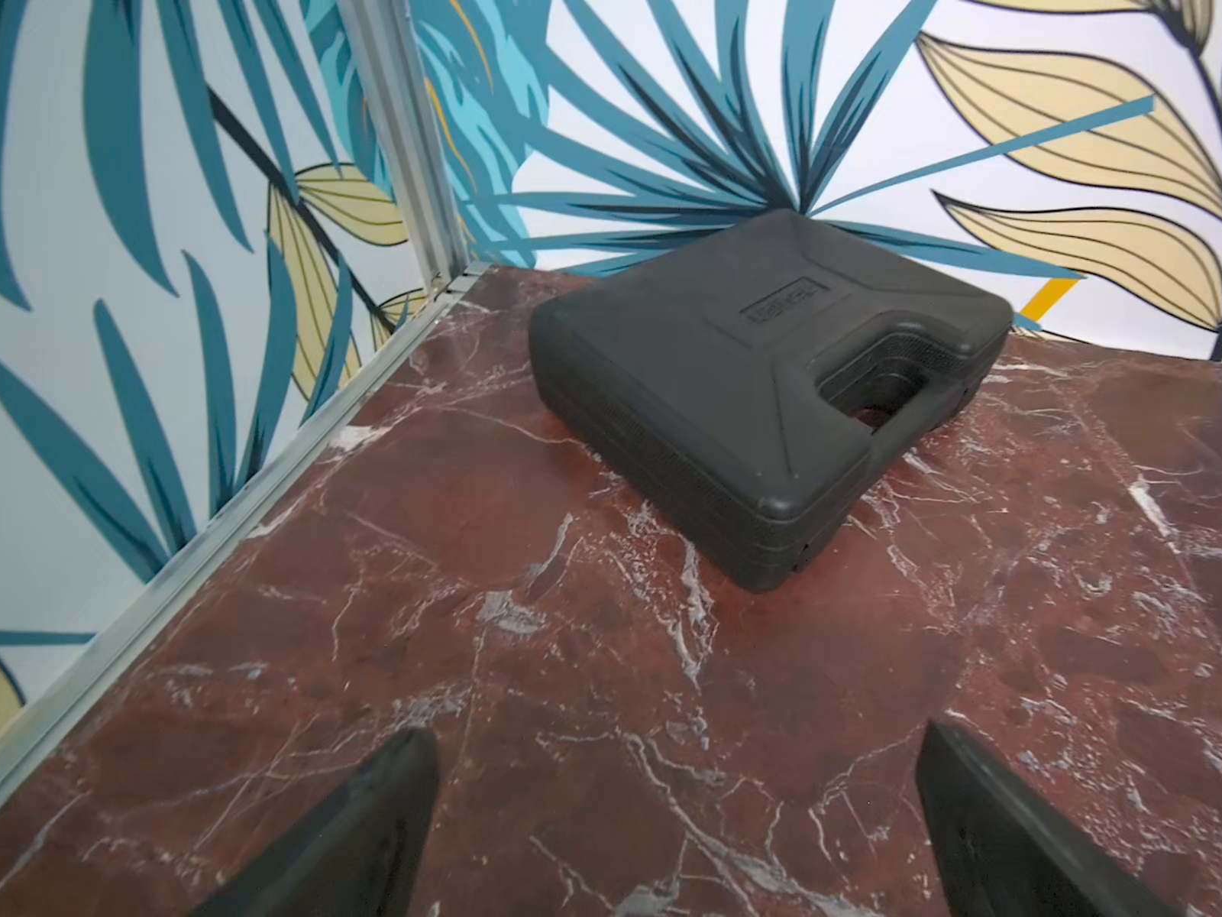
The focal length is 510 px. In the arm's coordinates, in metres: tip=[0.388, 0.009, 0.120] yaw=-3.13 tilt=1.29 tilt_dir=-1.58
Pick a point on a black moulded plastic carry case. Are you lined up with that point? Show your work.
Black moulded plastic carry case: pixel (763, 380)
Going straight down, the gripper lands at: (650, 876)
Gap right in the image ≈ 0.045 m
Gap up in the image ≈ 0.166 m
Image right, in the arm's axes = (cos(yaw), sin(yaw)) = (cos(-3.13), sin(-3.13)) = (-1.000, -0.012)
Image up, in the arm's axes = (-sin(yaw), cos(yaw)) = (0.012, -1.000)
Move = gap right × image right + gap up × image up = 0.045 × (-1.000, -0.012) + 0.166 × (0.012, -1.000) = (-0.043, -0.167) m
Target = tip + move = (0.388, 0.009) + (-0.043, -0.167) = (0.345, -0.158) m
Distance to move = √((-0.043)² + (-0.167)²) = 0.172 m
Lined up (within 0.02 m)? 0.172 ≥ 0.02, so no
